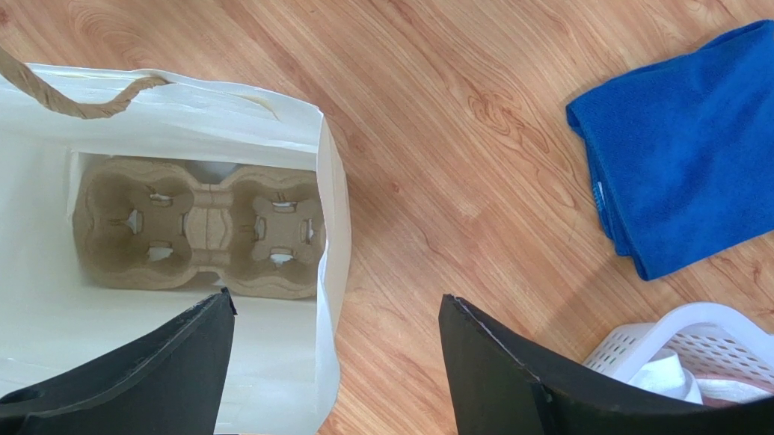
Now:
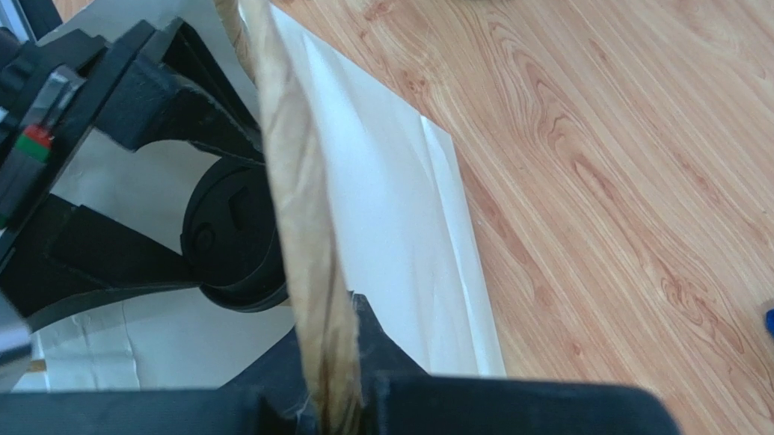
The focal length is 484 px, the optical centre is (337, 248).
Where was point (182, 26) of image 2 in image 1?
out of view
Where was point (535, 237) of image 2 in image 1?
[339, 84]
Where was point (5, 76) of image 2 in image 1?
moved
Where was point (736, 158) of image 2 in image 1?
out of view
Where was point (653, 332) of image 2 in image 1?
[464, 153]
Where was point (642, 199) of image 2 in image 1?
[441, 15]
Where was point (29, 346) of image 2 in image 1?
moved
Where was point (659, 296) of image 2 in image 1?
[467, 115]
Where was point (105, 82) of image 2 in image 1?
moved
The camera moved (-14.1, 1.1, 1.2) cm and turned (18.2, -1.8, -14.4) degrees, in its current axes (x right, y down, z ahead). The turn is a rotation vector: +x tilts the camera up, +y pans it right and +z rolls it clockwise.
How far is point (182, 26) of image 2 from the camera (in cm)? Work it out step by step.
Match in image 1: out of view, so can't triangulate
Depth ~ 18.6 cm
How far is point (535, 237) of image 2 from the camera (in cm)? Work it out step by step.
Match in image 1: (339, 84)
Lens distortion: small
Corrected for the turn = (339, 84) rotated by (-18.2, 1.8, 14.4) degrees = (374, 249)
Parallax in x = 374 - 535 = -161 px
Pixels from centre = 374 - 337 = 37 px
Depth = (focal length * move right - pixels from centre * move ahead) / parallax = (484 * (-14.1) - 37 * 1.2) / (-161) = (-6824.4 - 44.4) / (-161) = -6868.8 / (-161) = 42.7 cm
